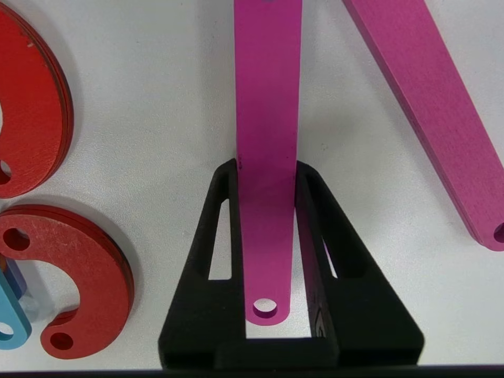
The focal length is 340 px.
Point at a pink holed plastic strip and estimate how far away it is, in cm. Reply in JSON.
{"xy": [266, 19], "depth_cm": 9.4}
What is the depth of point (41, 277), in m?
0.143
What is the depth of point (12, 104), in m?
0.110
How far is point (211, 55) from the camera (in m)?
0.112
